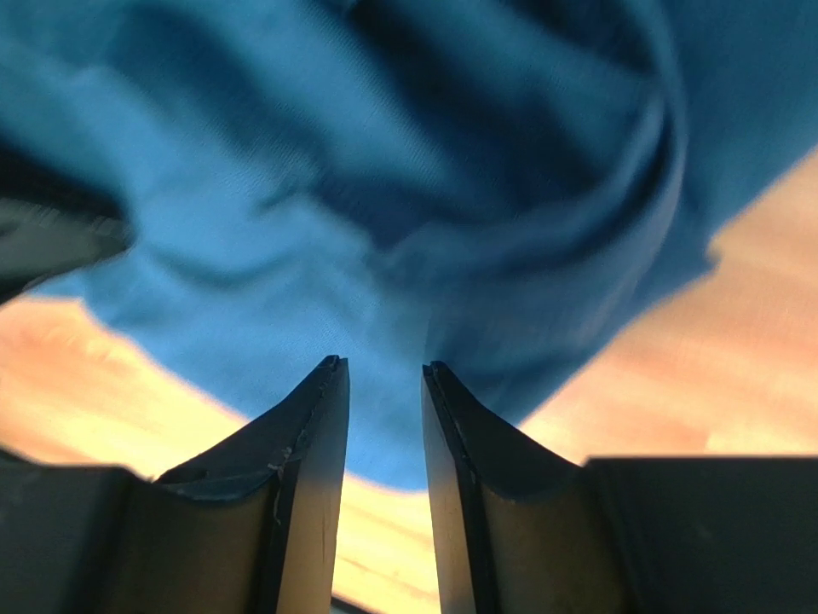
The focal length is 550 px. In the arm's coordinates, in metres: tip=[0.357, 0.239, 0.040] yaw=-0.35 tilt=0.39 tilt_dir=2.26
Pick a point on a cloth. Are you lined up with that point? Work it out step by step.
Cloth: pixel (426, 180)
Where the gripper would land: (390, 349)
Error right in the image ≈ 0.007 m
Error up in the image ≈ 0.049 m
Image right, in the arm's axes = (cos(yaw), sin(yaw)) = (cos(-0.35), sin(-0.35)) = (0.939, -0.343)
Image up, in the arm's axes = (-sin(yaw), cos(yaw)) = (0.343, 0.939)
Move = error right · image right + error up · image up = 0.007 · (0.939, -0.343) + 0.049 · (0.343, 0.939) = (0.023, 0.044) m
Goal = tip + move = (0.357, 0.239) + (0.023, 0.044) = (0.380, 0.283) m
Length of the move = √(0.023² + 0.044²) = 0.050 m
Lined up (within 0.02 m)? 0.050 ≥ 0.02, so no
